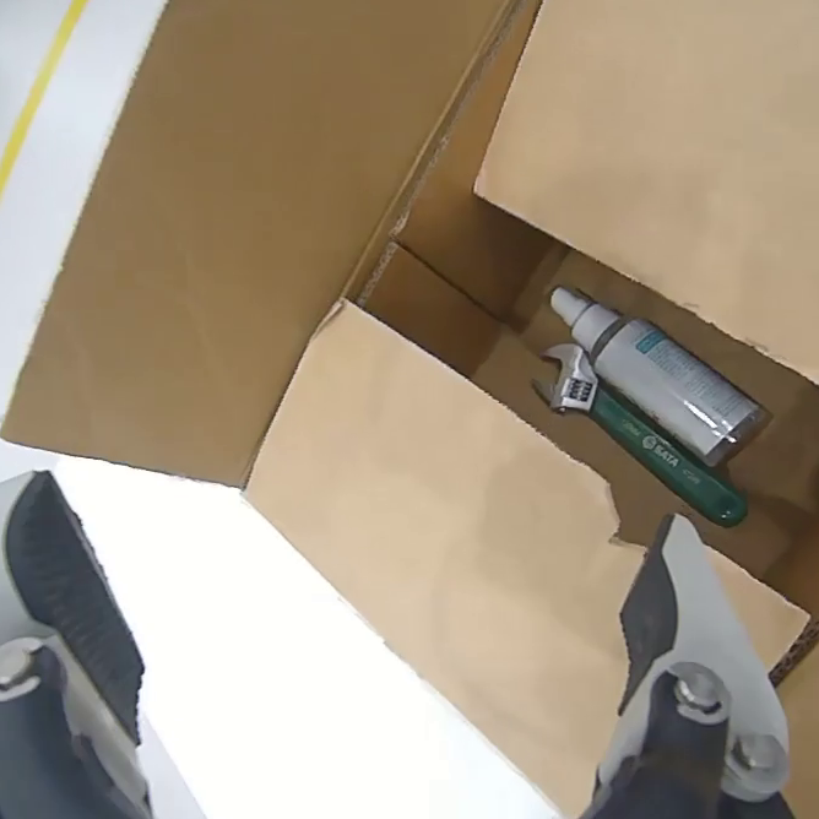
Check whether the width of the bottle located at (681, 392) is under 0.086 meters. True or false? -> True
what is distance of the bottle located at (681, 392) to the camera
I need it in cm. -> Around 32.4 centimeters.
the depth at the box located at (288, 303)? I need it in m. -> The camera is 0.279 meters from the box located at (288, 303).
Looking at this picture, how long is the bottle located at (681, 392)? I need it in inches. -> That's around 5.7 inches.
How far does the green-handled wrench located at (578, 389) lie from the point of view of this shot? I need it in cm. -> Maybe 38.0 centimeters.
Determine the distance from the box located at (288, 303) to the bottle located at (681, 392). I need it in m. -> They're about 0.219 meters apart.
